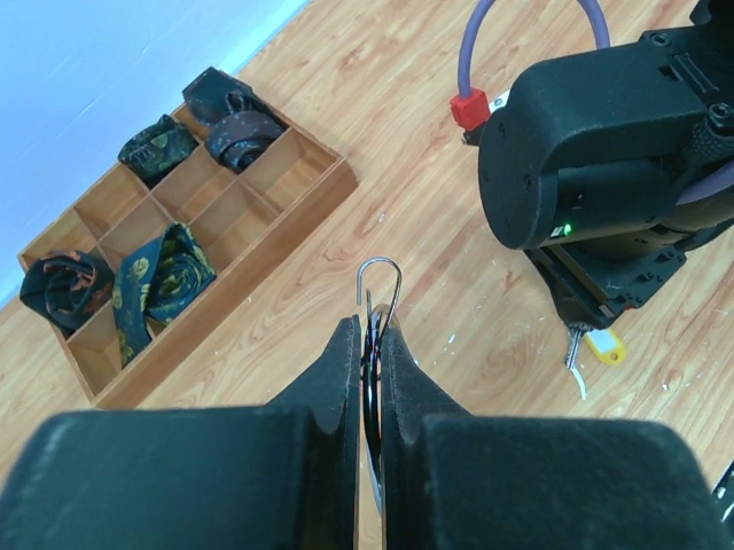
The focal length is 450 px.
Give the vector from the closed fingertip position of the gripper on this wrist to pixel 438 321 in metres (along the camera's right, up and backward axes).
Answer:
(0.060, -0.020, -0.262)

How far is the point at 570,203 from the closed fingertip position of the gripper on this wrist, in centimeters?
8.3

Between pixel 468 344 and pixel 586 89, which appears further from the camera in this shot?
pixel 468 344

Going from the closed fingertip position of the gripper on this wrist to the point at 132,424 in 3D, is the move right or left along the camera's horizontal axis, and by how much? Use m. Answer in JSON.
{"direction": "left", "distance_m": 0.017}

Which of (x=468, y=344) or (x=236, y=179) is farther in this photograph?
(x=236, y=179)

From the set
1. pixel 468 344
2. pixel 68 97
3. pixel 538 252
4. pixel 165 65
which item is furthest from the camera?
pixel 165 65

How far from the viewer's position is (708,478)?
310 mm

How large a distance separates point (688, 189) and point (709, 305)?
9.58 inches

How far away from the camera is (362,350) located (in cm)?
11.6

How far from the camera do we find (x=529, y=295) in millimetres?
398

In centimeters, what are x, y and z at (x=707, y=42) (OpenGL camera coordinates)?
(11.8, 8.3, -15.7)

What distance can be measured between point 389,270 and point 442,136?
169mm

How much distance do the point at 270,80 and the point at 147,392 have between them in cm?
43.3

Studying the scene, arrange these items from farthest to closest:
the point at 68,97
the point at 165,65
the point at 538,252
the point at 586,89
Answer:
the point at 165,65 > the point at 68,97 > the point at 538,252 > the point at 586,89

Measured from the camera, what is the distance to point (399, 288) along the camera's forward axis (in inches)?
17.00

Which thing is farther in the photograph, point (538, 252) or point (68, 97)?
point (68, 97)

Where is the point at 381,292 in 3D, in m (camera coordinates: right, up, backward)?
(0.007, -0.013, -0.439)

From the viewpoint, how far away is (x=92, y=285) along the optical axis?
1.474 feet

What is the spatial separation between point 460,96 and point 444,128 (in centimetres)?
23.4

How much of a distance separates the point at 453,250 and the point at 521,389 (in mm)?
144

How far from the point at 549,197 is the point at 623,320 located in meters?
0.266

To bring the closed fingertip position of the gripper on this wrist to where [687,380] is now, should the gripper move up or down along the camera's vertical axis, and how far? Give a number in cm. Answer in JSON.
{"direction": "down", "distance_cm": 5.9}

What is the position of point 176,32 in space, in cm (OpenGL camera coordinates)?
(-26.1, 32.5, -58.4)

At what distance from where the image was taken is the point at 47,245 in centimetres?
55.4

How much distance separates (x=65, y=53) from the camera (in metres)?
0.513

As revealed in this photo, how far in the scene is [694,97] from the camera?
0.142 metres

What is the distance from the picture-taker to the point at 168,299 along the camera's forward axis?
45.5 cm
